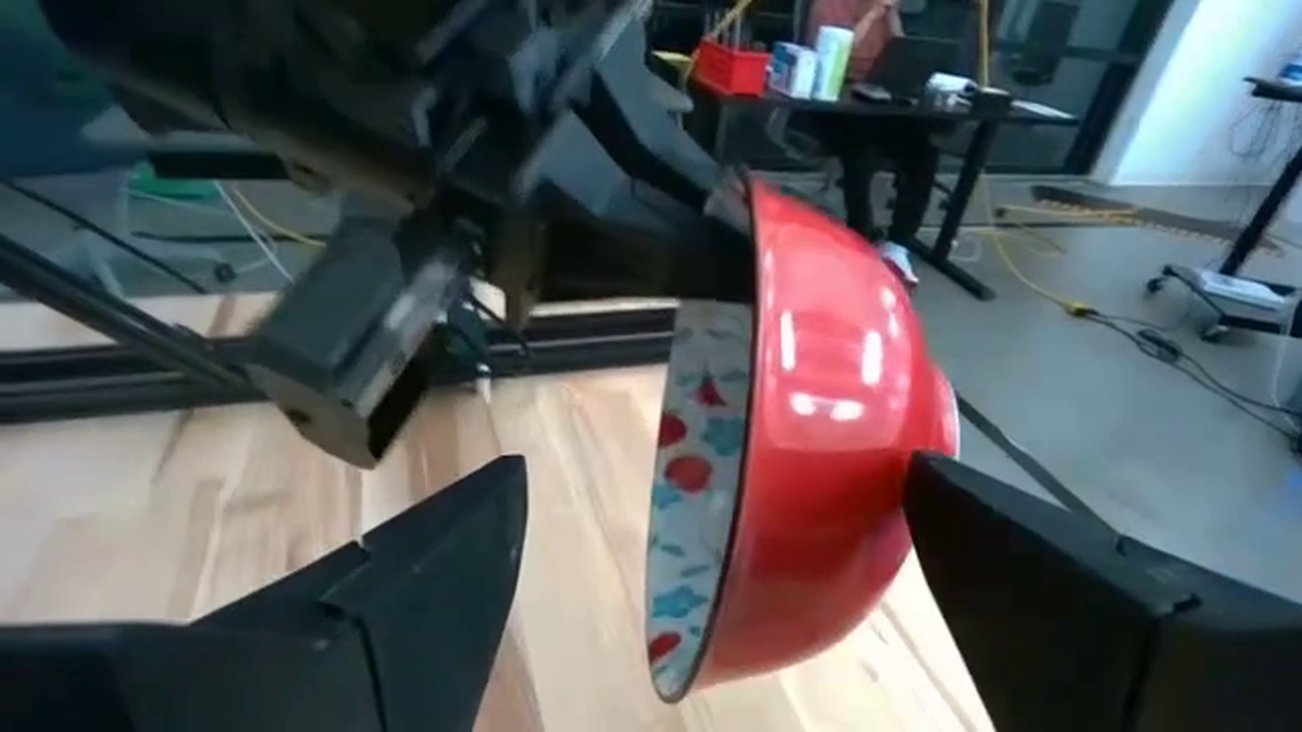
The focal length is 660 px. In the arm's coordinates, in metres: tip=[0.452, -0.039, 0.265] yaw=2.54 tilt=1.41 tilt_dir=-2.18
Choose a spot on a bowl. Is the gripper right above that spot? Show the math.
Bowl: at (816, 448)
Spot straight below the gripper: (722, 479)
Offset right in the picture ~ 0.014 m
Offset up in the picture ~ -0.001 m
Picture right, in the arm's axes = (cos(yaw), sin(yaw)) = (cos(2.54), sin(2.54)) = (-0.824, 0.566)
Picture up, in the arm's axes = (-sin(yaw), cos(yaw)) = (-0.566, -0.824)
Move = offset right * picture right + offset up * picture up = 0.014 * (-0.824, 0.566) + (-0.001) * (-0.566, -0.824) = (-0.011, 0.009) m
Goal = tip + move = (0.452, -0.039) + (-0.011, 0.009) = (0.441, -0.030) m
Distance to move = sqrt((-0.011)**2 + 0.009**2) = 0.014 m
Lined up (within 0.02 m)? 0.014 < 0.02, so yes
